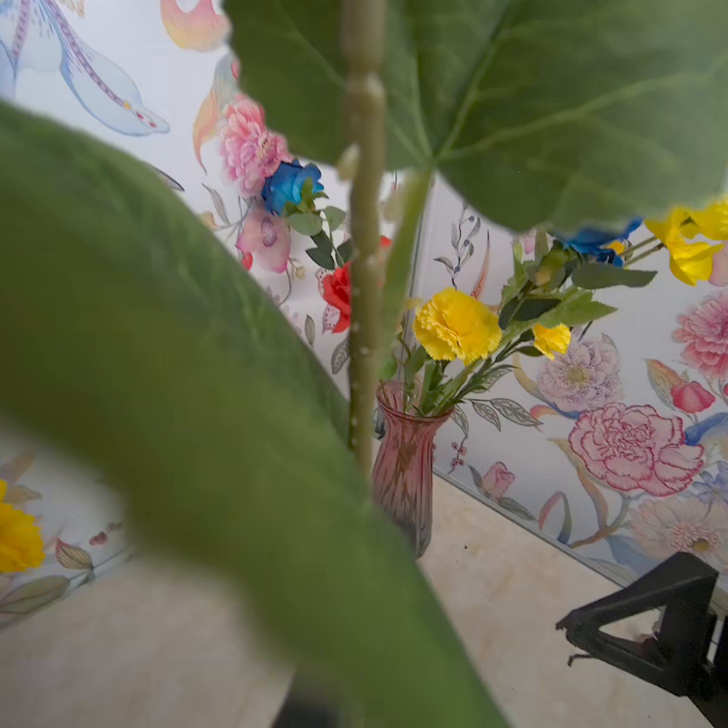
**What's the grasp width for the yellow pompom flower at (455, 324), in m?**
0.068m.

**The yellow pompom flower at (455, 324) is how far from the camera, in m?**
0.358m.

